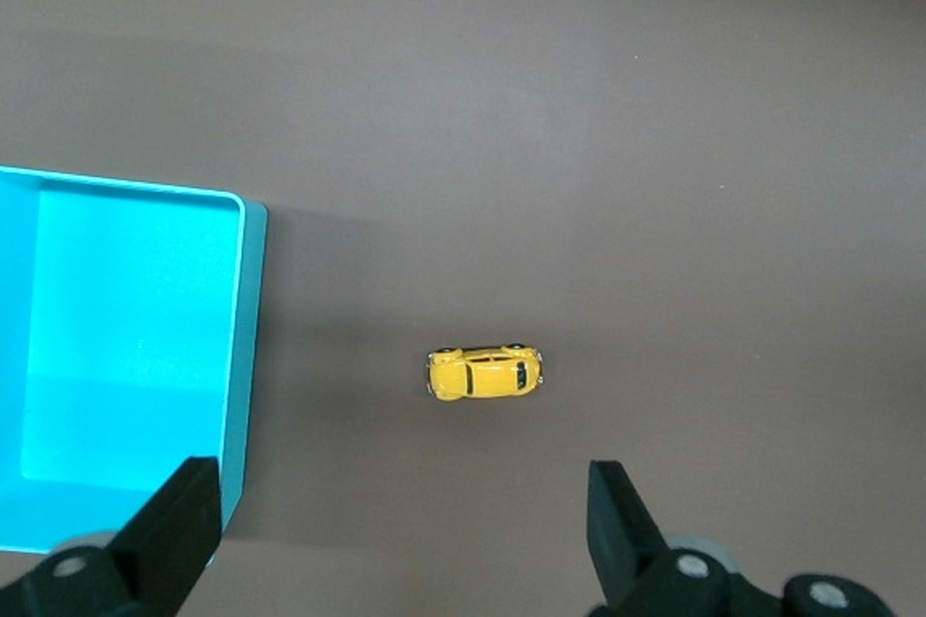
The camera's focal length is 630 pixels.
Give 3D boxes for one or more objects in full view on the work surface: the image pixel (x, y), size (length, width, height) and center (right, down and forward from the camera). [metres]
- yellow toy car: [514, 369]; [0.108, 0.045, 0.036]; [0.019, 0.058, 0.611] m

